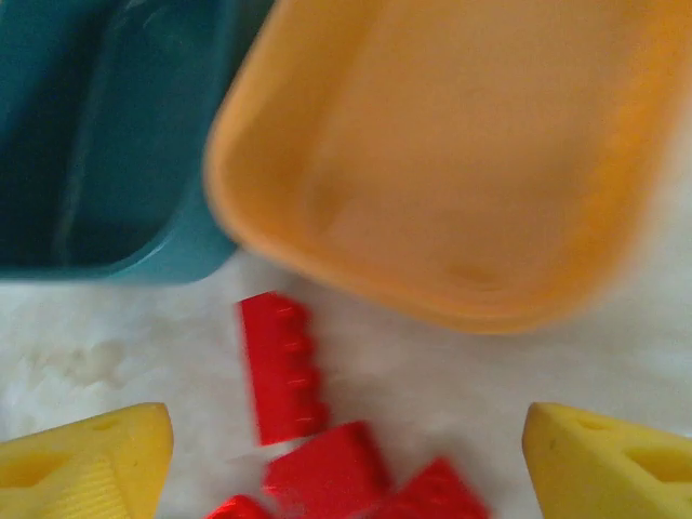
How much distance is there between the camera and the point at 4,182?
0.808 feet

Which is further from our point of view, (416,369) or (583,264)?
(416,369)

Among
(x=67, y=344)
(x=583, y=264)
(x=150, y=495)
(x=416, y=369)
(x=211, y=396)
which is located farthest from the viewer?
(x=67, y=344)

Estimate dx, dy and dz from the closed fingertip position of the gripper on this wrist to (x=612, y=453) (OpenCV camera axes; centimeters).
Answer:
(4.2, -0.5, -2.6)

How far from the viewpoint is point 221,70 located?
18.7 cm

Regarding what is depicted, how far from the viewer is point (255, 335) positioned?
19.0 centimetres

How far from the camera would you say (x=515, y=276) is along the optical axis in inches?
7.37

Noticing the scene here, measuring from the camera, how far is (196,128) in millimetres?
267

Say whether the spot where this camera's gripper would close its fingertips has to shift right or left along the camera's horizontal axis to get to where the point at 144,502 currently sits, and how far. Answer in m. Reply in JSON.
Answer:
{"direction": "left", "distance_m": 0.040}

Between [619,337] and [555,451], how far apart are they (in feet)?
0.378

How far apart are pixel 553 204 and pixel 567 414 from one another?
0.430ft

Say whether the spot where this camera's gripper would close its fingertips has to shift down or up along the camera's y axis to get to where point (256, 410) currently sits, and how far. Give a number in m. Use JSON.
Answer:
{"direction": "down", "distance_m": 0.026}

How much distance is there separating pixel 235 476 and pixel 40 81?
0.269m

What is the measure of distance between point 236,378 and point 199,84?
190 millimetres

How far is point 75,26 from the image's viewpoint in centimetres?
28.9

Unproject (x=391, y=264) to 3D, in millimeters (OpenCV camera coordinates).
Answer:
(22, 0, 206)

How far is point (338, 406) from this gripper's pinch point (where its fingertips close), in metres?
0.111

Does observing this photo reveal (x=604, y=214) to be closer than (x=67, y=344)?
Yes

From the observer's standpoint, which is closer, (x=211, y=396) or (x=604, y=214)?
(x=604, y=214)

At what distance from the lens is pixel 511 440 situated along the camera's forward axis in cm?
17.4

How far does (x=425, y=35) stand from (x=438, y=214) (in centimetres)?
10.6

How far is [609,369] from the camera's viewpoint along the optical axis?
6.71 inches

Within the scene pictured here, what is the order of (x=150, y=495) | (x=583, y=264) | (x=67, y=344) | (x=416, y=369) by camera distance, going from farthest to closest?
(x=67, y=344)
(x=416, y=369)
(x=583, y=264)
(x=150, y=495)

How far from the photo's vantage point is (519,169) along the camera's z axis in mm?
199

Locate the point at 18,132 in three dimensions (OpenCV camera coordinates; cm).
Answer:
(-19.9, -8.0, 25.5)

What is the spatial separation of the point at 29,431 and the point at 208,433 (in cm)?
12.4

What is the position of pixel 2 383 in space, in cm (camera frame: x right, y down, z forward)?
(-21.8, 7.6, 26.7)
